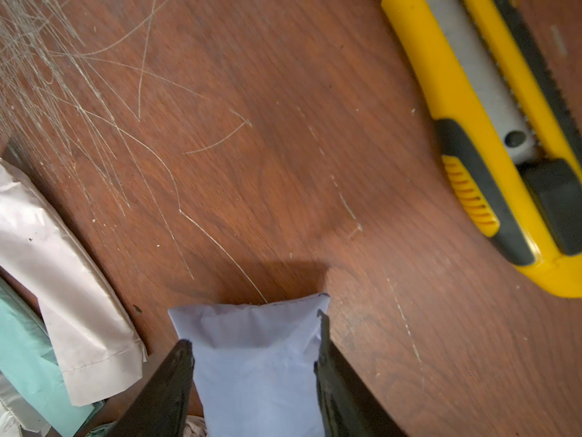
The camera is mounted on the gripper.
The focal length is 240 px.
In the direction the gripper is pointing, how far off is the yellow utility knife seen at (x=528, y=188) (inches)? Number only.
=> 0.7
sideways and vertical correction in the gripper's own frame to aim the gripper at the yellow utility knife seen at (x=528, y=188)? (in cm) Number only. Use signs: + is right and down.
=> +9.3, -5.8
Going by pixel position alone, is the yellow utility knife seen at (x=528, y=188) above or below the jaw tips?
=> above
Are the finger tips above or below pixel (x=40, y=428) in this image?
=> above
